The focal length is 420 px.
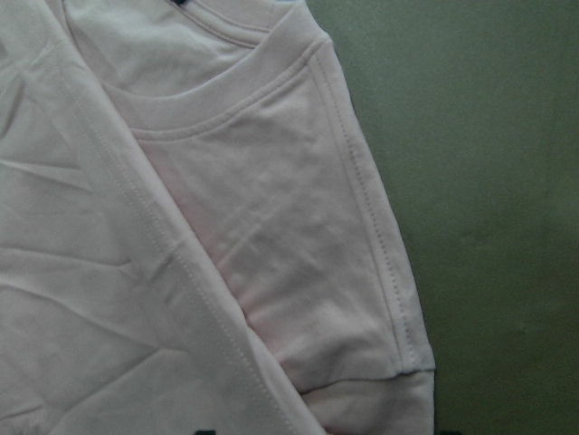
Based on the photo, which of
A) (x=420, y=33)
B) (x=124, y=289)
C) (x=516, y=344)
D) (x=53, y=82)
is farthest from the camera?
(x=53, y=82)

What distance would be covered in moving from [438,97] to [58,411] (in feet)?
0.691

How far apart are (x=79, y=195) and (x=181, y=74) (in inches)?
2.95

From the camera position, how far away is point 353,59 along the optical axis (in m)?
0.172

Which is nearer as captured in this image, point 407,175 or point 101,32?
point 407,175

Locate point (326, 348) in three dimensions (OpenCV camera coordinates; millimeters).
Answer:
(13, 50, 158)

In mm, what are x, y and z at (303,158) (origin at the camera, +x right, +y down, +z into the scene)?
(5, -24, 171)

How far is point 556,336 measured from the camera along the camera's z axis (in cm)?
13.9

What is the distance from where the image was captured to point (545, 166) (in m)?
0.147

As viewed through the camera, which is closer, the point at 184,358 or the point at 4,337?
the point at 184,358

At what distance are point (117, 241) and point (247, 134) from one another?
0.077m

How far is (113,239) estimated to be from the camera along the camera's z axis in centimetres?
19.0

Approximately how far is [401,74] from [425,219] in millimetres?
58

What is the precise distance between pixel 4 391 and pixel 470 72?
0.249 metres

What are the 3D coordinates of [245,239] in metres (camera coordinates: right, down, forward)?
(-0.019, 0.010, 0.174)

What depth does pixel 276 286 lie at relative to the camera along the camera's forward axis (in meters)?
0.167

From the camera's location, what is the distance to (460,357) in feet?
0.480

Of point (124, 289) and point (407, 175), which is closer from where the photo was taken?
point (407, 175)

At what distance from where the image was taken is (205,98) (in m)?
0.187

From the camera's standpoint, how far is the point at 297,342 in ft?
0.531

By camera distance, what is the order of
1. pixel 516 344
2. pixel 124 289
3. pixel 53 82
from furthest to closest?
pixel 53 82
pixel 124 289
pixel 516 344

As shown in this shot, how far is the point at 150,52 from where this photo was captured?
199mm

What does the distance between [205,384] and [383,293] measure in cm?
8.0
